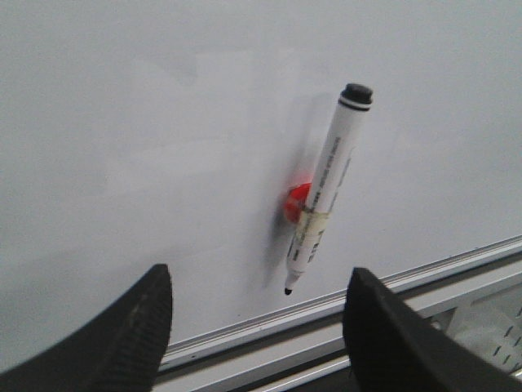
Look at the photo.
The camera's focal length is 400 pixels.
- can u tell if the marker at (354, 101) is left or right of gripper
Return JSON.
- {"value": "right"}
- How far forward of the tool tip is the marker, along the tool axis, in millimeters? No need to be exact. Return JSON.
- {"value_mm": 91}
- In the wrist camera's image, what's the vertical gap between the marker and the gripper's pointing direction, in millimeters? No need to be exact. Return JSON. Use signs: + is down.
- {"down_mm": -40}
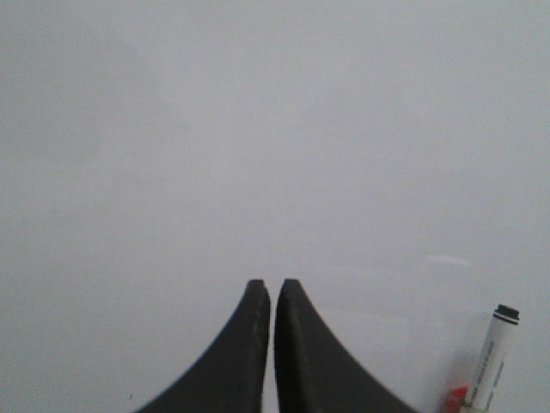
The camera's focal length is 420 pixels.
- can u tell if the marker is left or right of gripper
Return JSON.
- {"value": "right"}
- How far forward of the tool tip is the marker, along the tool axis, in millimeters? No need to be exact. Return JSON.
- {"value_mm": 119}
- In the wrist camera's image, what's the vertical gap between the marker and the gripper's pointing direction, in millimeters? No need to be exact. Return JSON. Positive means down.
- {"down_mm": 131}
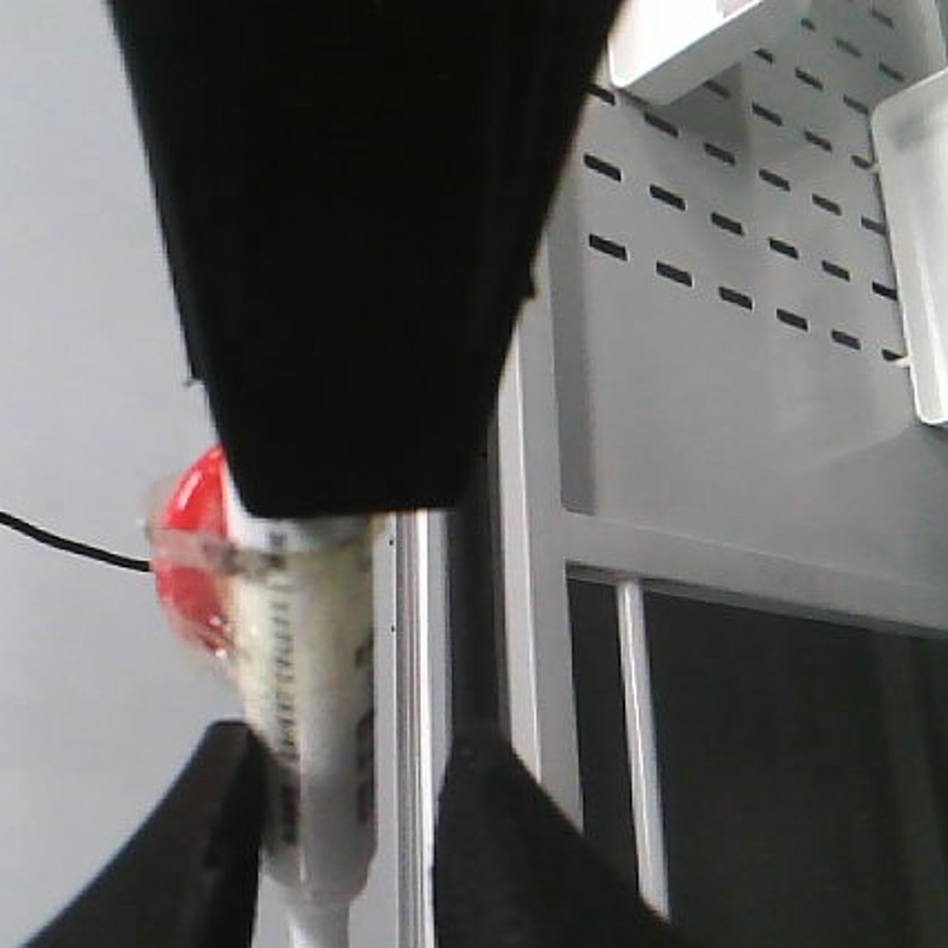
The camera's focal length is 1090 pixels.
- In the wrist camera's image, what's the vertical gap between the white marker pen at (301, 590) and the gripper's pointing direction, in millimeters? No need to be exact. Return JSON. Use signs: + is down.
- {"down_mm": -25}
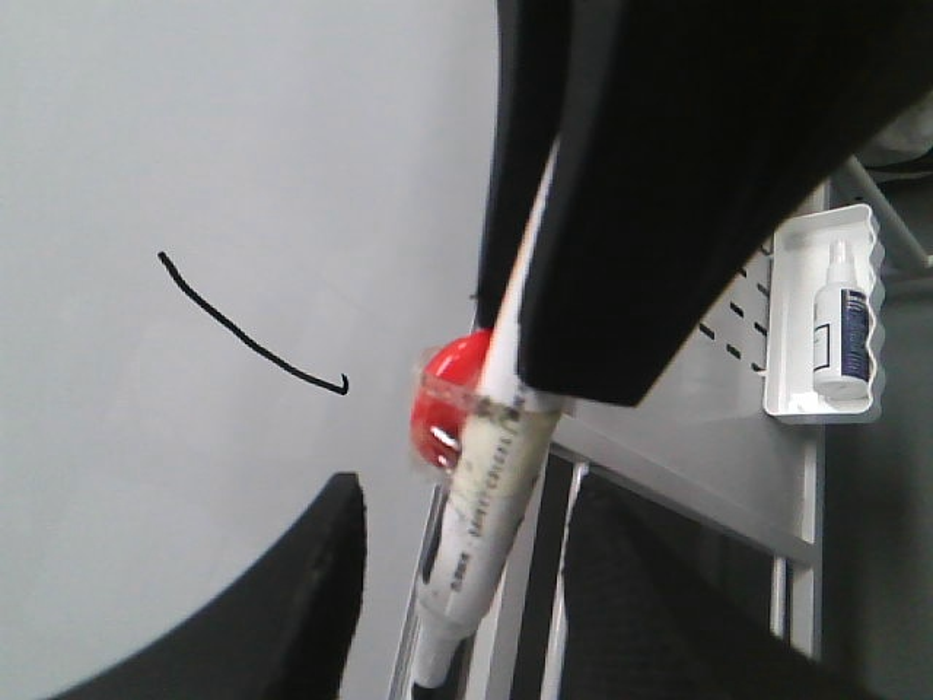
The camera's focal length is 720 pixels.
- In the wrist camera's image, what's the vertical gap between the small red-orange mount and the gripper's pointing direction, in millimeters? No need to be exact. Return JSON. Positive means down.
- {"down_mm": -23}
